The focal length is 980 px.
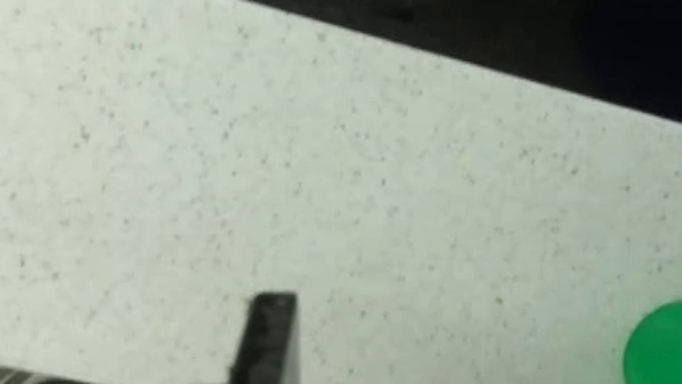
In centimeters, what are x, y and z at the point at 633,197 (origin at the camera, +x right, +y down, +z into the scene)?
(11.4, 0.2, 37.8)

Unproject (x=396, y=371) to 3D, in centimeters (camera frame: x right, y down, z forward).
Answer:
(2.2, 7.0, 38.0)

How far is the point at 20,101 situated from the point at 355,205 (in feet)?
0.412

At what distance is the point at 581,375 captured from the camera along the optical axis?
38.9 cm

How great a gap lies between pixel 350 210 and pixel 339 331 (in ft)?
0.156

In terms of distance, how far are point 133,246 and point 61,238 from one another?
0.084 feet

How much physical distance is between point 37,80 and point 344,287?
0.135 metres

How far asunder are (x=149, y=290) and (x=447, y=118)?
12.8 cm

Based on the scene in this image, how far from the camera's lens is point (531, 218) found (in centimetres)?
37.5

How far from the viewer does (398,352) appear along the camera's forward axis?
0.379 meters

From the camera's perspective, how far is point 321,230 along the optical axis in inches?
14.46

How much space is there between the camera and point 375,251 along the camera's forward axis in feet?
1.217

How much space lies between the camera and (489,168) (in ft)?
1.215

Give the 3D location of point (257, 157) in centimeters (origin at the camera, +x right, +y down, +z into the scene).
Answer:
(-3.1, -1.3, 36.0)

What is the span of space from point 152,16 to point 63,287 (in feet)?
0.342

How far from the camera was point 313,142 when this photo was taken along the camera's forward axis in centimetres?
36.2

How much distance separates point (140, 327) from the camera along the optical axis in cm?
36.6

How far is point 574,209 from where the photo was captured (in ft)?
1.235
